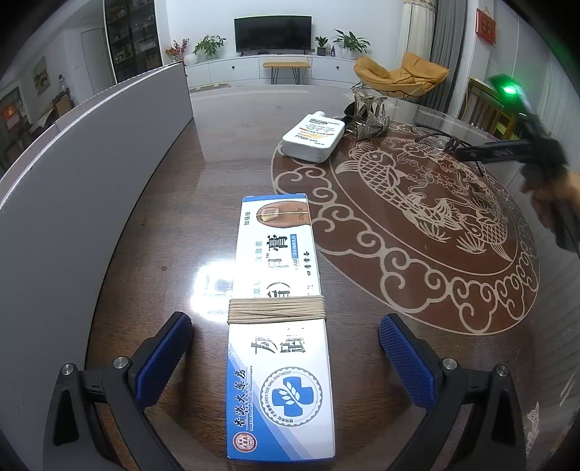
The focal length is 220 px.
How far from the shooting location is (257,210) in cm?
12.3

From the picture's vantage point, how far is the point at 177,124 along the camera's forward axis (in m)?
0.232

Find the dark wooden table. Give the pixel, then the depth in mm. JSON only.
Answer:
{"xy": [189, 217], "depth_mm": 158}

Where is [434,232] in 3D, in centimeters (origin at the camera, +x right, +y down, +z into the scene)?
(11.9, -1.5, 14.9)

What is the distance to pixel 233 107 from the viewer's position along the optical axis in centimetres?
29.6

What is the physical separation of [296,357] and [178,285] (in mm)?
86

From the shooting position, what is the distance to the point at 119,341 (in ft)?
0.337

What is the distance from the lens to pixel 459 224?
0.155m

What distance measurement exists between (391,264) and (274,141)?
0.571 ft

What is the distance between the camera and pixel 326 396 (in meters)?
0.071

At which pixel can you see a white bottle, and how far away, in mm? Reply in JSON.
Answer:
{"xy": [313, 138], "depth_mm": 189}

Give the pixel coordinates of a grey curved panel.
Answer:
[72, 174]

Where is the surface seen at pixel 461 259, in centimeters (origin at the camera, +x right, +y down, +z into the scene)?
(13.8, 0.7, 13.4)

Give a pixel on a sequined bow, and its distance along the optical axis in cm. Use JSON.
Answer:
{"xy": [371, 118], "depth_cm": 21.1}

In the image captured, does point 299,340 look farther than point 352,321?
No

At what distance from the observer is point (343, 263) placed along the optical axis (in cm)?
13.3

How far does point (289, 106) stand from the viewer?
0.292 meters

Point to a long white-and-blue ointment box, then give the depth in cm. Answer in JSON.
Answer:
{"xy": [279, 362], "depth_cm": 7.9}

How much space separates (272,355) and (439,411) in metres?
0.064

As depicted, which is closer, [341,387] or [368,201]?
[341,387]

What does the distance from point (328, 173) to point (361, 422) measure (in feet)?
0.605

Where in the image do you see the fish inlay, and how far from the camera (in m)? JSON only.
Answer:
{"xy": [416, 203], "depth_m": 0.168}
